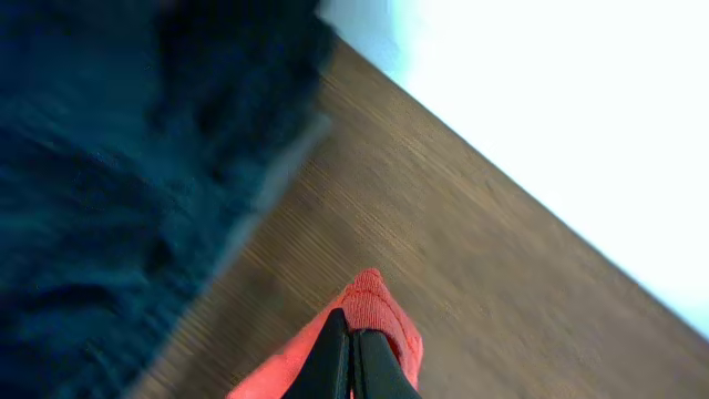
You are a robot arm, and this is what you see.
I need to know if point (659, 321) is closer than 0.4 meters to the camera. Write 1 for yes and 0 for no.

1

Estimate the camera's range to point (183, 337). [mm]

195 millimeters.

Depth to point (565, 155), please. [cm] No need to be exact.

22 centimeters.

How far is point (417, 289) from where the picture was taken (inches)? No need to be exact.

9 inches.

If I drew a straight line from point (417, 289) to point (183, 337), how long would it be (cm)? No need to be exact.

14 centimeters.

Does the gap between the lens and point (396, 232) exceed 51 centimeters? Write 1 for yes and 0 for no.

0

